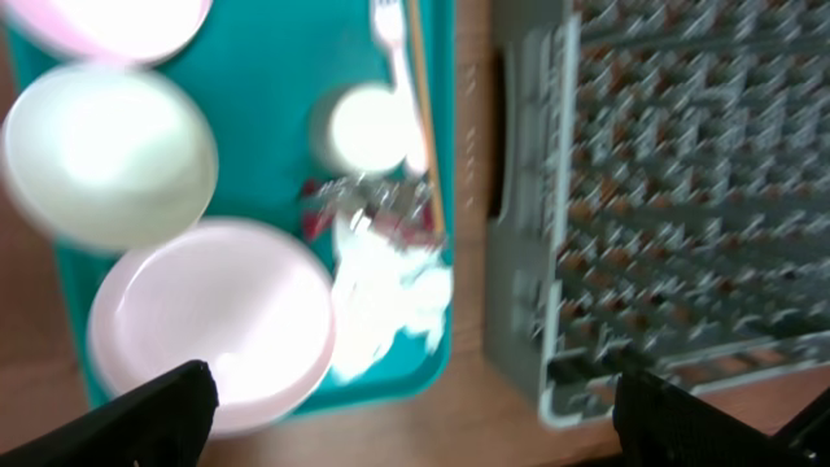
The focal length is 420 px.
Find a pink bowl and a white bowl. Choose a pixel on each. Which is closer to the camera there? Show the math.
Pink bowl: at (217, 299), depth ≈ 34.9 cm
White bowl: at (110, 162), depth ≈ 29.9 cm
Compare the depths: 29.9 < 34.9
Answer: white bowl
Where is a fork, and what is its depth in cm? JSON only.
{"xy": [391, 18], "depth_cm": 33.3}
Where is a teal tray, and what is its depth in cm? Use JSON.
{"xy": [275, 51], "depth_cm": 32.0}
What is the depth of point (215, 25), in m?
0.306
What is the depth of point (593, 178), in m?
0.407
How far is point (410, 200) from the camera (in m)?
0.338
